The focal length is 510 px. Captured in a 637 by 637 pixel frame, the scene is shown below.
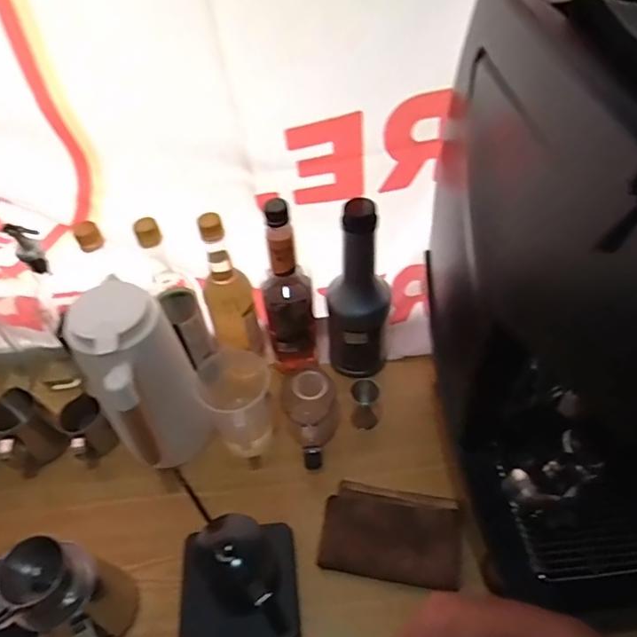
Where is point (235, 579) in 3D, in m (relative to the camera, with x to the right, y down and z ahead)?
(-0.085, 0.266, 0.493)

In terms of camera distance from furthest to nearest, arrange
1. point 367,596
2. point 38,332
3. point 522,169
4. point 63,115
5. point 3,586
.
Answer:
point 38,332, point 367,596, point 63,115, point 3,586, point 522,169

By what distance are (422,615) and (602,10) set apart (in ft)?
1.297

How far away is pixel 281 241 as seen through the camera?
612mm

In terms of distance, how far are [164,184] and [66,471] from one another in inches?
16.07

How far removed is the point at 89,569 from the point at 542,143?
54.5cm

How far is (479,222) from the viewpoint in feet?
1.292

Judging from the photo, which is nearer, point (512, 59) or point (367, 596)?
point (512, 59)

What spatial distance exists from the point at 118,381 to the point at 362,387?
0.308m

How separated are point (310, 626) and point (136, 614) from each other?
20.1 centimetres

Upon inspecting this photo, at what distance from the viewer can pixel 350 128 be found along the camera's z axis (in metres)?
0.549

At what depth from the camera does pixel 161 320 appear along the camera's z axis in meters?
0.572

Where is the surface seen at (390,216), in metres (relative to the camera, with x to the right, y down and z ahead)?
(0.158, -0.220, 1.137)

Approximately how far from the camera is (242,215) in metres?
0.639

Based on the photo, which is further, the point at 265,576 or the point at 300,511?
the point at 300,511

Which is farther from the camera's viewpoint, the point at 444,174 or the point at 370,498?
the point at 370,498

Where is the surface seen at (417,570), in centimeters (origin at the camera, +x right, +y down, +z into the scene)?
(11.2, 28.7, 55.4)

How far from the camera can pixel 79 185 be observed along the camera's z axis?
0.559m

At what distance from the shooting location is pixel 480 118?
0.397 m

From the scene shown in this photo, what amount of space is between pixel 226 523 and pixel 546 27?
1.631 feet

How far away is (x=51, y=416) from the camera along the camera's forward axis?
26.56 inches

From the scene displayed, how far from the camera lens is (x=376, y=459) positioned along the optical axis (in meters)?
0.685

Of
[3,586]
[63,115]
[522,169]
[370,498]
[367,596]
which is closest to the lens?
[522,169]
